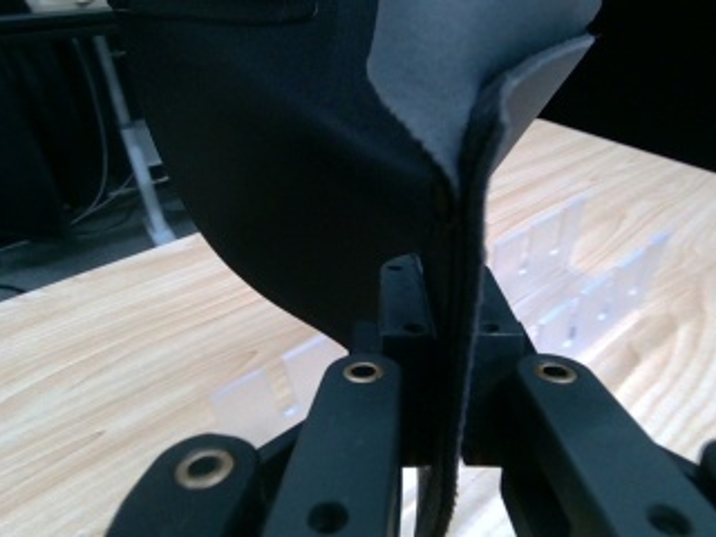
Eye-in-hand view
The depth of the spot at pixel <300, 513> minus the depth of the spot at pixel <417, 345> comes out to -3.2 centimetres.
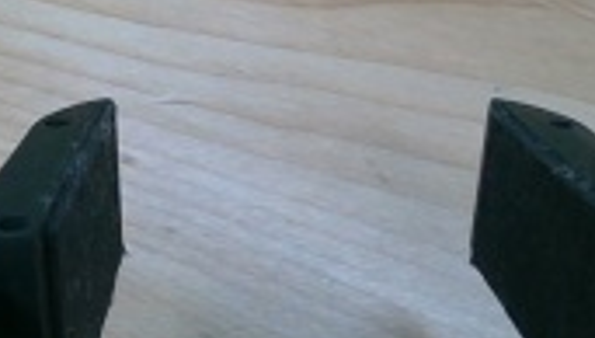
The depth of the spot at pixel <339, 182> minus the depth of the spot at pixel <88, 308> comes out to 5.6 centimetres.
